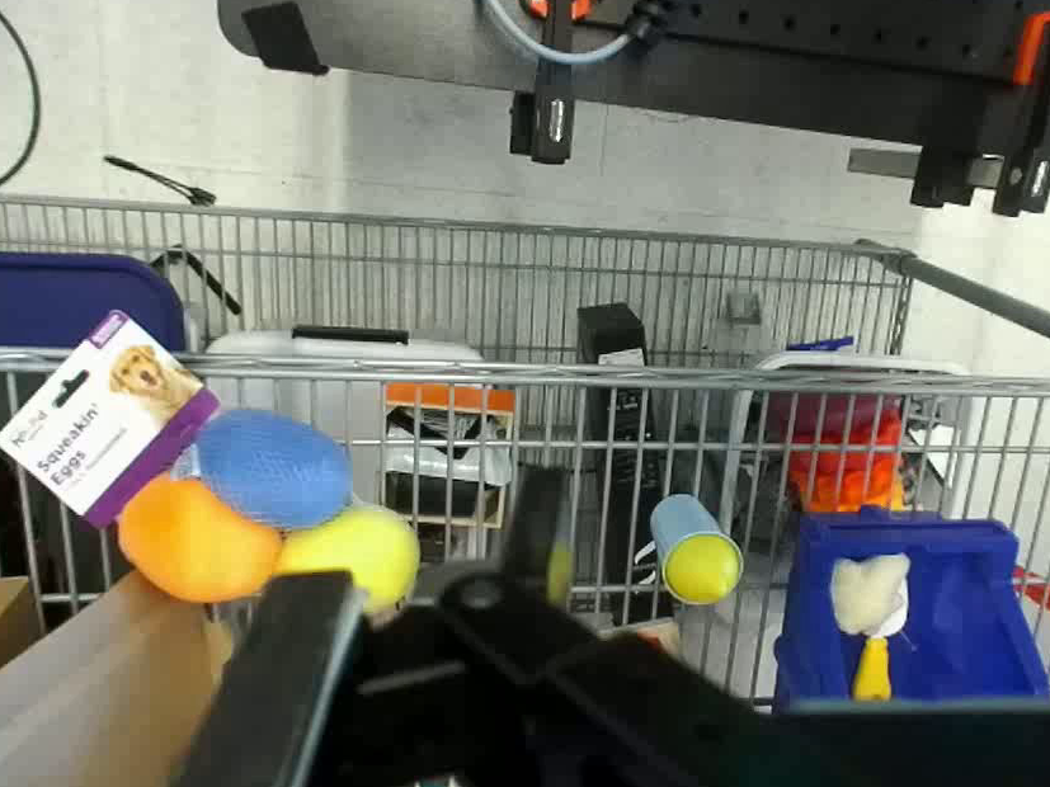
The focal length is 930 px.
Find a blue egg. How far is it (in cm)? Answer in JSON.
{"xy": [277, 471], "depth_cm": 49.8}
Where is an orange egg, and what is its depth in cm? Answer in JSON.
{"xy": [203, 550], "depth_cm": 50.3}
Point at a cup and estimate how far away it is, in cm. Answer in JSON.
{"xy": [700, 556], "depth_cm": 54.8}
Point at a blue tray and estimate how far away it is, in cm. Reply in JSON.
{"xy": [965, 655], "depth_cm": 62.4}
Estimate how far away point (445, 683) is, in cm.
11.2
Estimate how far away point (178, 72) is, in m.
1.097
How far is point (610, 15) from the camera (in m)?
0.460
